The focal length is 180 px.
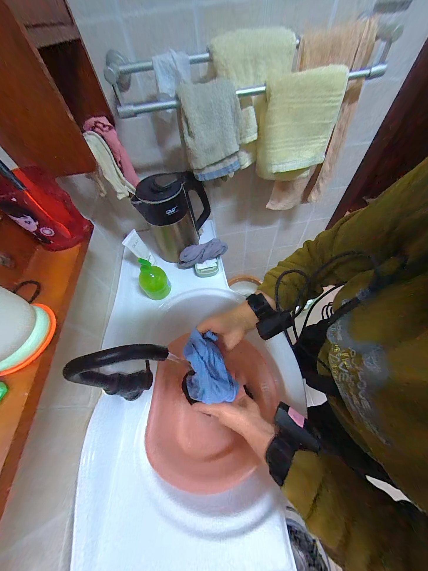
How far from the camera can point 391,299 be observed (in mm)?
227

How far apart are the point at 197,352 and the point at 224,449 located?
30.5 centimetres

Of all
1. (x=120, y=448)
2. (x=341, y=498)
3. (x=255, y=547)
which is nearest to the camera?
(x=341, y=498)

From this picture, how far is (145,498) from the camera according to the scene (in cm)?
35.7

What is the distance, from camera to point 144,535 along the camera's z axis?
32.8cm

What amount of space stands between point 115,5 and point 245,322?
0.666m

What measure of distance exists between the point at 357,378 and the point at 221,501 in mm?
358

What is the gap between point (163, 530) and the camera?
333 mm

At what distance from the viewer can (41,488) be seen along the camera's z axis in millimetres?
288

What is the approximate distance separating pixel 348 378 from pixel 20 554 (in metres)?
0.501

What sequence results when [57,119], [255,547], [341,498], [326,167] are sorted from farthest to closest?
[326,167] → [255,547] → [57,119] → [341,498]

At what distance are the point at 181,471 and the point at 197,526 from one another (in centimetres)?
8.5

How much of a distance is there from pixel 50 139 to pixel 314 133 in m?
0.554

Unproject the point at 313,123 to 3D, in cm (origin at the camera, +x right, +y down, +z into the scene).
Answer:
(23.9, -38.8, 43.6)

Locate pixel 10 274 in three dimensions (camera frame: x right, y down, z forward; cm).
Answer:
(-31.8, -1.7, 28.4)

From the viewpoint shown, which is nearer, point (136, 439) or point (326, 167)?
point (136, 439)

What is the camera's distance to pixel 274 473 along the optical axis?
277mm

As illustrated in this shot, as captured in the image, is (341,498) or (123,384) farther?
(123,384)

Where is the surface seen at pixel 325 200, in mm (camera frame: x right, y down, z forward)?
(475, -363, 776)

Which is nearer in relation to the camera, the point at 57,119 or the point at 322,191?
the point at 57,119

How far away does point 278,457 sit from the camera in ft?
0.932

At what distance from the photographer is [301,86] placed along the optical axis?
396 mm

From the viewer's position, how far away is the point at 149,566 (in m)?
0.307
